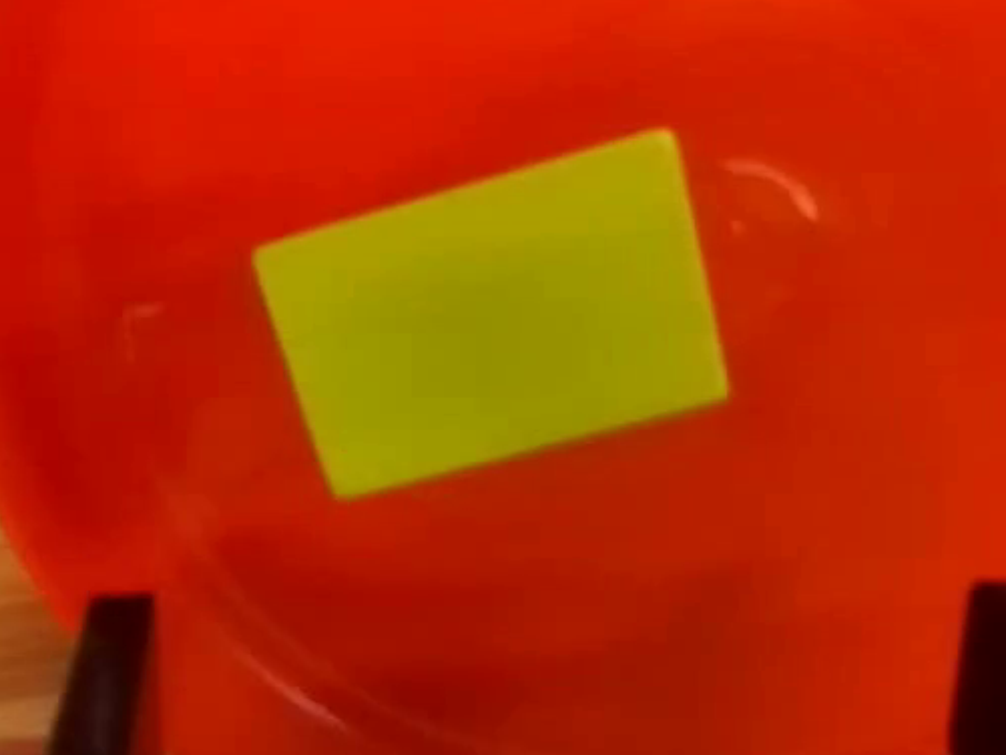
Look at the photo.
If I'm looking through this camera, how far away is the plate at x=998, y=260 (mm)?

around 183 mm

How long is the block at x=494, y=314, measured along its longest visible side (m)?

around 0.042 m

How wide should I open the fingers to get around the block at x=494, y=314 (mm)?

around 28 mm

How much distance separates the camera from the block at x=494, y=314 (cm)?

around 14.6 cm

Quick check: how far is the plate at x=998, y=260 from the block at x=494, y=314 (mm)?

around 78 mm

